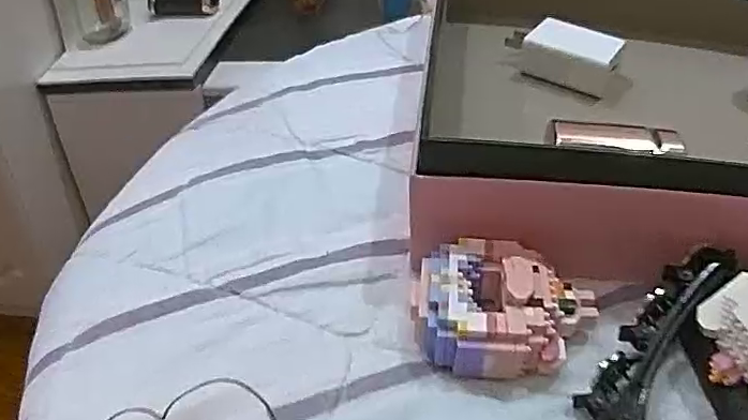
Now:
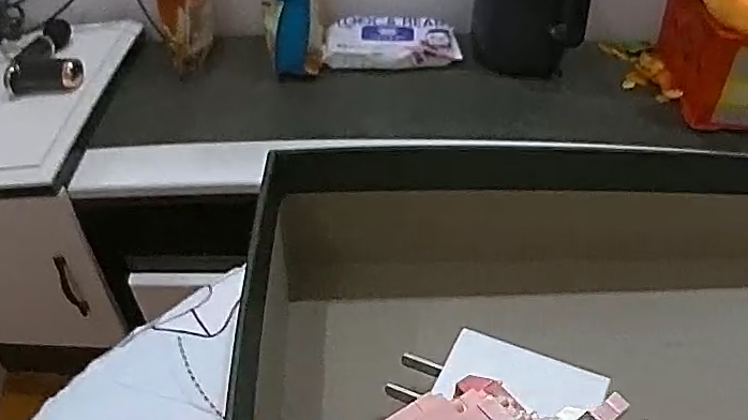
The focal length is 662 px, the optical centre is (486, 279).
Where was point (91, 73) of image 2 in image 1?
[225, 5]
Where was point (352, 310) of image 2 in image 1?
[480, 28]
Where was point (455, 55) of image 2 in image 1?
hidden
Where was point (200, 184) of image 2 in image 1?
hidden
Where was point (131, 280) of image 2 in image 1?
hidden
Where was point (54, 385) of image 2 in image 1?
hidden
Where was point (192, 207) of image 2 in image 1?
hidden
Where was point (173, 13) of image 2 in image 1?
out of view
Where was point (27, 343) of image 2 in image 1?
hidden
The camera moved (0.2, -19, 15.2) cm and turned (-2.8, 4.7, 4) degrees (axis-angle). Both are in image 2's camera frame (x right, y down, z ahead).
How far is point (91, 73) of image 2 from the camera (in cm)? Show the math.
Match in image 1: (225, 5)
Lens distortion: too large to triangulate
Estimated depth ≈ 80.3 cm
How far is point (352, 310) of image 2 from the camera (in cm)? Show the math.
Match in image 1: (480, 28)
Lens distortion: too large to triangulate
Estimated depth ≈ 24.0 cm
